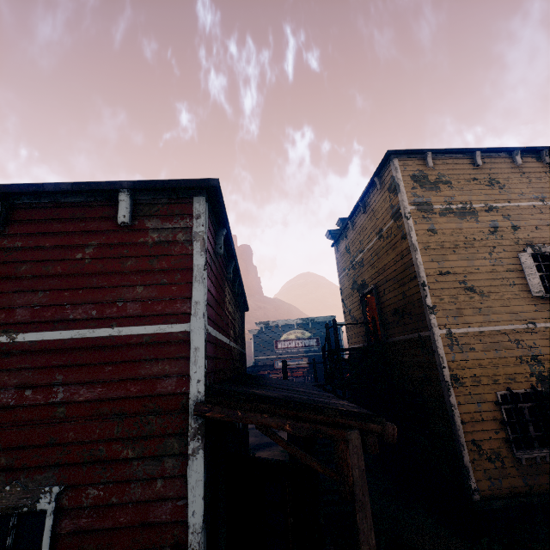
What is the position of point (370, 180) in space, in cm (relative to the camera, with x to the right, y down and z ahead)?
(380, -373, 1090)

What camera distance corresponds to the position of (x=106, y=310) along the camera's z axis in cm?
366

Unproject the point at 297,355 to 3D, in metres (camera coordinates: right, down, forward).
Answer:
(2.49, 8.77, 30.03)

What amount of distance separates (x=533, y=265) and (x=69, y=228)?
11876 millimetres

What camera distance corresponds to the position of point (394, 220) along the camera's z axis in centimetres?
966

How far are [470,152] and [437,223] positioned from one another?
10.6ft

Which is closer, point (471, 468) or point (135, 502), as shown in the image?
point (135, 502)

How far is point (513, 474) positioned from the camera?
6.81 metres

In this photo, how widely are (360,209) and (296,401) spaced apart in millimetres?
10823

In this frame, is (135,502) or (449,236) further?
(449,236)

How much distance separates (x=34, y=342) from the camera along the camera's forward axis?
3504 millimetres

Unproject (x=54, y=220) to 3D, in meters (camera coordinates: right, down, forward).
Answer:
(-3.23, -0.80, 4.03)

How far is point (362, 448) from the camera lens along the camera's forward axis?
3.31 meters

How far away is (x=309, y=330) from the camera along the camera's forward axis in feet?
101

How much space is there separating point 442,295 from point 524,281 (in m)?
2.73

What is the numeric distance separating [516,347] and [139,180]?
10.2m

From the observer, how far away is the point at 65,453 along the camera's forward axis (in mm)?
3158

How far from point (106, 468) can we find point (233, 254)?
14.9 ft

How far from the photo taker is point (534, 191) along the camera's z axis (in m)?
9.45

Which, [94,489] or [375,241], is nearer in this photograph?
[94,489]

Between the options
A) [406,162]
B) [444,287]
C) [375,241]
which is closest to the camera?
[444,287]

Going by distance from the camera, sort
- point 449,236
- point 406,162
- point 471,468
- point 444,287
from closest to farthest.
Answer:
point 471,468, point 444,287, point 449,236, point 406,162

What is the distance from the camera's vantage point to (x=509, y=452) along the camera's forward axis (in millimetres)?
6961
